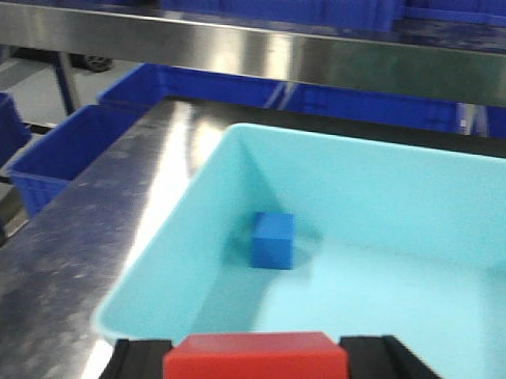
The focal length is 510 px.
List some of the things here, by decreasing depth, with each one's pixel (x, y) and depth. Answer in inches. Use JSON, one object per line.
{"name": "blue plastic crate", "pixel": [143, 86], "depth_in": 56.4}
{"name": "blue plastic crate", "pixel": [382, 108], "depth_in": 48.2}
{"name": "blue plastic crate", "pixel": [49, 166], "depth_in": 43.5}
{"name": "blue cube", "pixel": [273, 234], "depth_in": 16.1}

